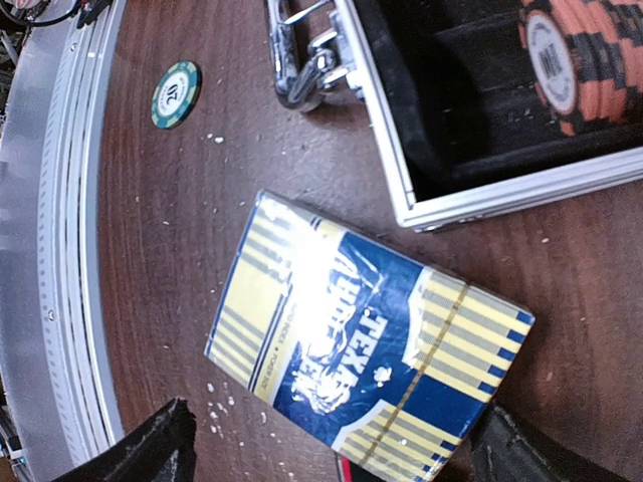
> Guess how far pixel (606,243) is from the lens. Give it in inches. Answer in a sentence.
Pixel (606,243) sits 3.1 in from the camera.
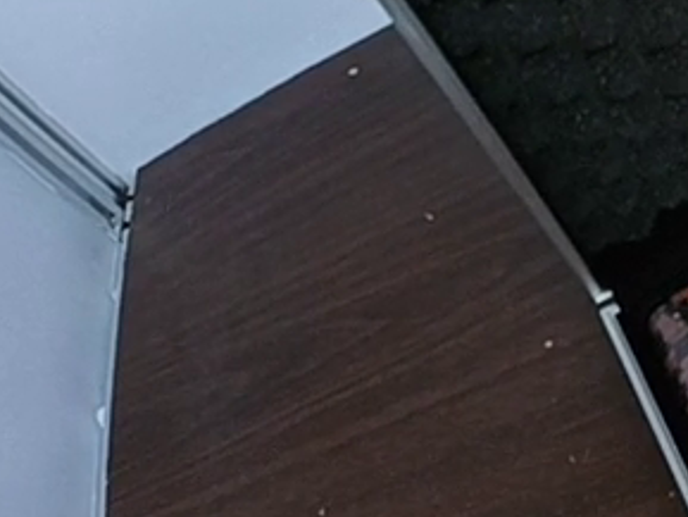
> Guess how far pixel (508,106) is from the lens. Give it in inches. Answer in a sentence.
Pixel (508,106) sits 8.4 in from the camera.
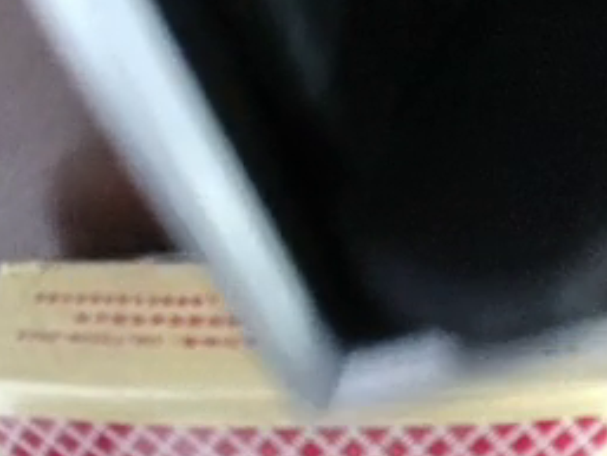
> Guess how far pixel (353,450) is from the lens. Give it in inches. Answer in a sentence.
Pixel (353,450) sits 2.7 in from the camera.
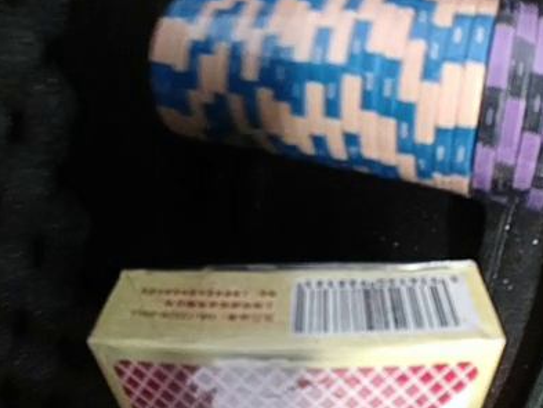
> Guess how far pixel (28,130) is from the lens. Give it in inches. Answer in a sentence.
Pixel (28,130) sits 4.1 in from the camera.
